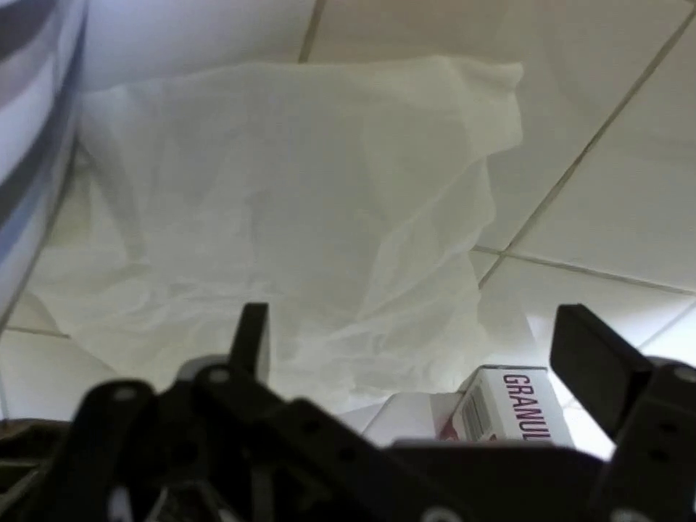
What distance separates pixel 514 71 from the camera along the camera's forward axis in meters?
0.177

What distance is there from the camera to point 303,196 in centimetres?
19.7

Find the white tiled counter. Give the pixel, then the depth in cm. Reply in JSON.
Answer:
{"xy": [652, 182], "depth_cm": 21.9}

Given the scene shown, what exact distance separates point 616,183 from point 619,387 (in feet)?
0.371

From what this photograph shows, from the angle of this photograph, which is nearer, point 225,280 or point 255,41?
point 255,41

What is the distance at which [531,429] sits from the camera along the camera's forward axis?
279mm

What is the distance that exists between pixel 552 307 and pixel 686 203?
7.4 centimetres

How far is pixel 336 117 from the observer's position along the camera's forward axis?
0.563 feet

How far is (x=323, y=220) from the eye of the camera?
0.198 metres

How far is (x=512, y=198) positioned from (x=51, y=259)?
18.8 centimetres

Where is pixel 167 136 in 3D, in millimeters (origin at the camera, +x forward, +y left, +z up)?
(183, 63, 44)

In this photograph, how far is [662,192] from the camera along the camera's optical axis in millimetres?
223

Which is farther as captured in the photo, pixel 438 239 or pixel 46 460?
pixel 46 460

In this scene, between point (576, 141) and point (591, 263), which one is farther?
point (591, 263)

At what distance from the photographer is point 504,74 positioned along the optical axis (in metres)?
0.177

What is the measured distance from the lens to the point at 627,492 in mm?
76

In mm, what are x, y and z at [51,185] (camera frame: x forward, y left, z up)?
(159, 92, 23)

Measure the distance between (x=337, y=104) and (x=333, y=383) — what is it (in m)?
0.163
